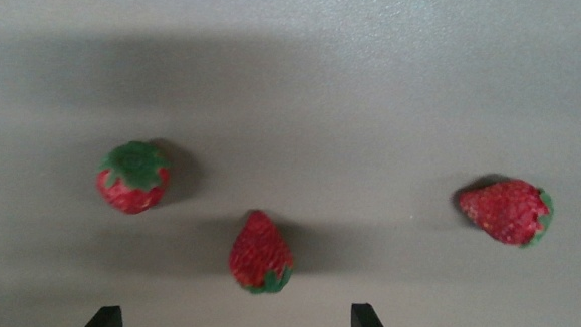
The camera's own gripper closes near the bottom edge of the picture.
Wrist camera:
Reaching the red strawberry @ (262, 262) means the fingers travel 11 millimetres to the right, 16 millimetres up and 16 millimetres forward.
